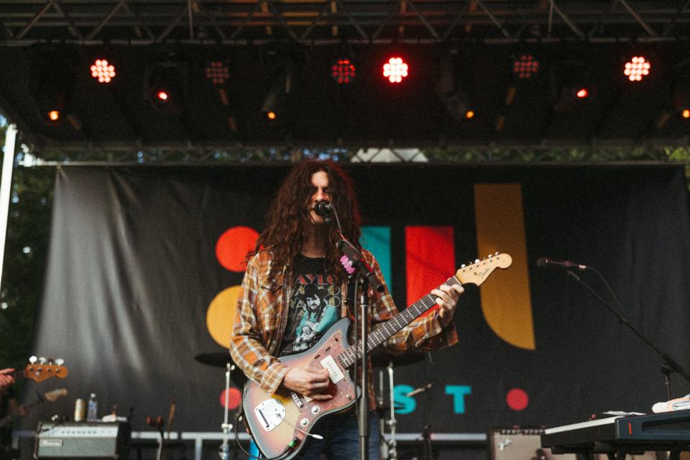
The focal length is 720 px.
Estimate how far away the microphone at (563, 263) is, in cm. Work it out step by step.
Edges: (536, 262), (590, 266)
Actual span across the view ≈ 38.2 cm
Span in pixels = √((590 − 536)² + (266 − 262)²) = 54 px
Depth = focal length × actual span / span in pixels = 720 × 38.2 / 54 = 509.3 cm
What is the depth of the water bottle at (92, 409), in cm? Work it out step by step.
Edges: (92, 392), (92, 421)
Actual span across the view ≈ 29.6 cm
Span in pixels = 421 − 392 = 29 px
Depth = focal length × actual span / span in pixels = 720 × 29.6 / 29 = 734.9 cm
